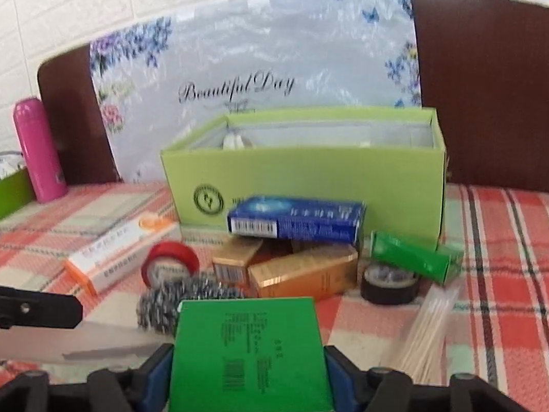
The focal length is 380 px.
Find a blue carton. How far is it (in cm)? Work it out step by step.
Position in the image: (259, 217)
Endpoints: (228, 213), (361, 223)
Size in pixels = √((361 − 228)² + (223 − 213)²) = 133 px
Real size ≈ 11.0 cm
Distance = focal length × real size / size in pixels = 380 × 11.0 / 133 = 31.4 cm
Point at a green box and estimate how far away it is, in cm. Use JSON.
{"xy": [250, 363], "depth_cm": 12.6}
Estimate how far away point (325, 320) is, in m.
0.266
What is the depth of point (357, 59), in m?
0.396
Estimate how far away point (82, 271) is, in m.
0.342
